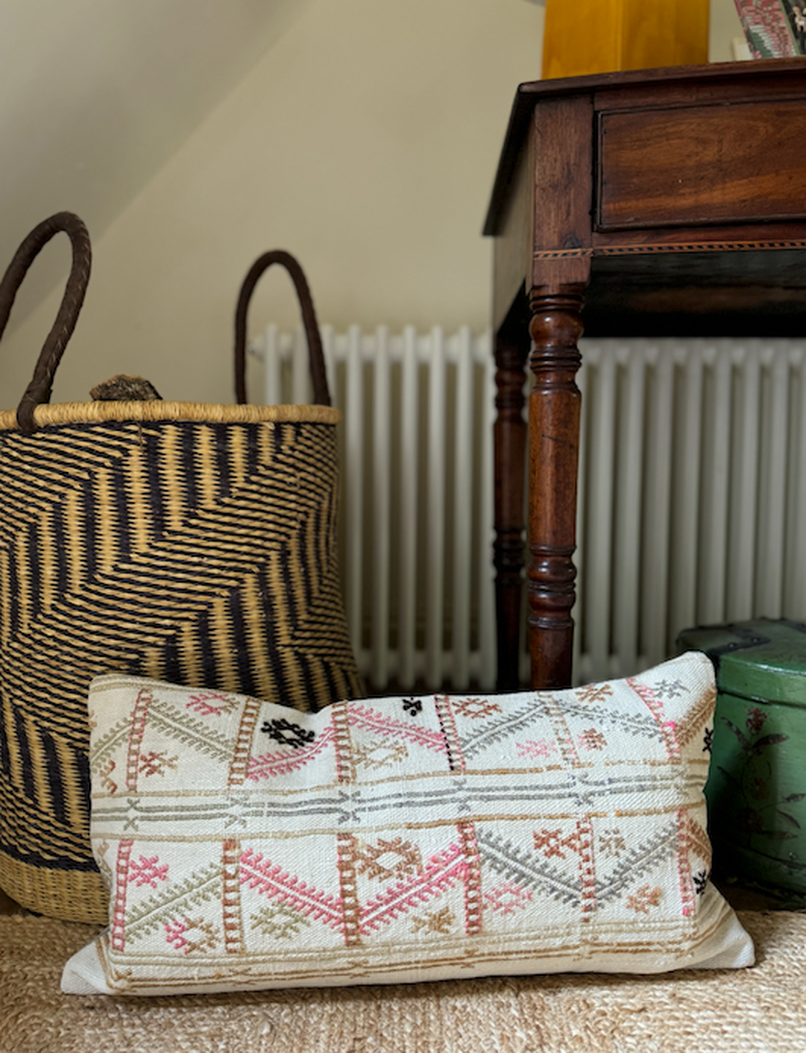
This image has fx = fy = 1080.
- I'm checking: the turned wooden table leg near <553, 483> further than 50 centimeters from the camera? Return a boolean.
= True
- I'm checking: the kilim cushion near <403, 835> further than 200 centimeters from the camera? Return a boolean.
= False
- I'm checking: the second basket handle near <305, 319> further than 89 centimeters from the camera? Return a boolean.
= True
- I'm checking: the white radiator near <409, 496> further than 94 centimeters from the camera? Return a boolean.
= True
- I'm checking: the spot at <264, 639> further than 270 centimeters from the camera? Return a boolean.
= False
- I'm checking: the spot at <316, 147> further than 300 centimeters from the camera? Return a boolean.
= False
